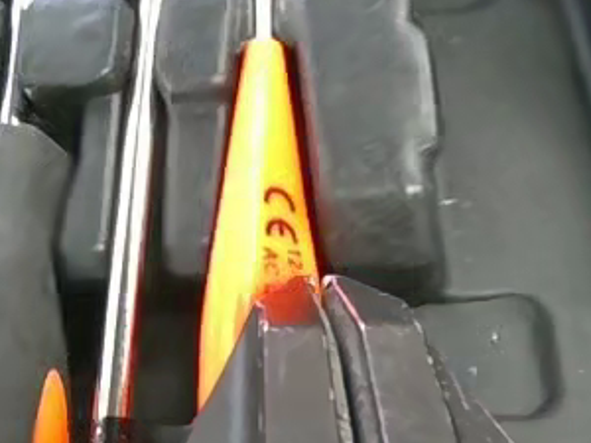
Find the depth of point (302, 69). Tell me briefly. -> The camera sees point (302, 69) at a depth of 0.119 metres.
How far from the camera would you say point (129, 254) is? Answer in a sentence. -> The distance between the camera and point (129, 254) comes out to 0.111 metres.
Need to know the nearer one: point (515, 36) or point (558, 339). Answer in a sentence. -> Of point (515, 36) and point (558, 339), the camera is closer to point (558, 339).
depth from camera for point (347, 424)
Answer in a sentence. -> Seen from the camera, point (347, 424) lies at a depth of 0.076 metres.
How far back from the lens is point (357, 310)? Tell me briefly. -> The range from the camera to point (357, 310) is 0.110 metres.
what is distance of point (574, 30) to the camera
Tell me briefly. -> Point (574, 30) appears at a camera distance of 0.140 metres.
